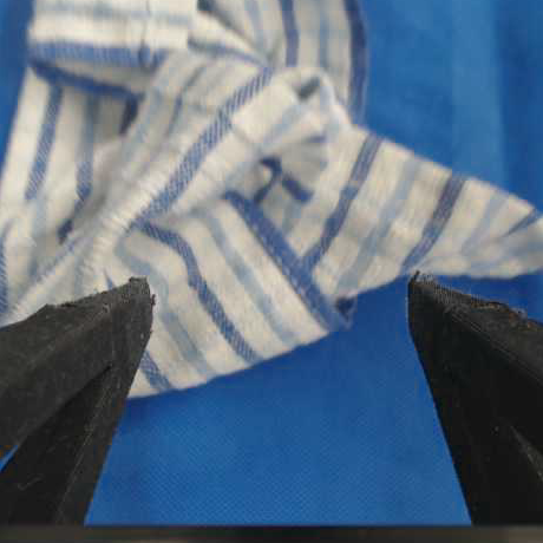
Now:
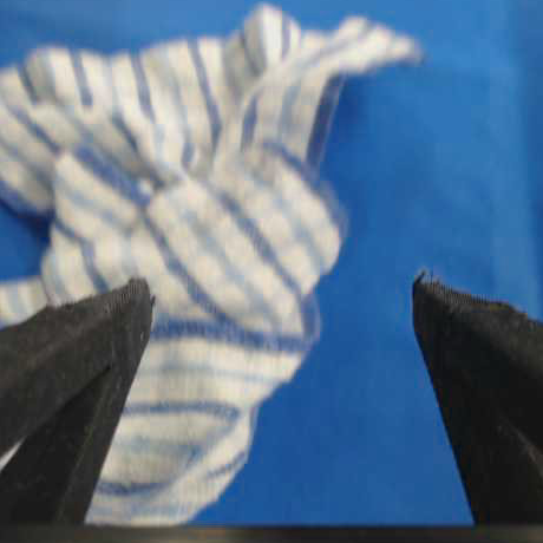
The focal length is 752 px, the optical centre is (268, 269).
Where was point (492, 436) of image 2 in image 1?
on the gripper
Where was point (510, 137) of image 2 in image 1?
out of view
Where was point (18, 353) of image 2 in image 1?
on the gripper
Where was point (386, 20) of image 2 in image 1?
out of view
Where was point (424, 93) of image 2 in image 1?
out of view
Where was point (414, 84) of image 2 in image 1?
out of view
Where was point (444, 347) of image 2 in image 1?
on the gripper
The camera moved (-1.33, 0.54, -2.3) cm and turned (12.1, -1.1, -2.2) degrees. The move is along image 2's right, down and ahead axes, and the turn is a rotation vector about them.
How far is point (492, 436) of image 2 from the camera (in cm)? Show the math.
Match in image 1: it moves with the camera, so can't triangulate
Depth ~ 13.2 cm
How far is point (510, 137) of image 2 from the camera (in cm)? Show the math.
Match in image 1: out of view, so can't triangulate
Depth ~ 34.2 cm
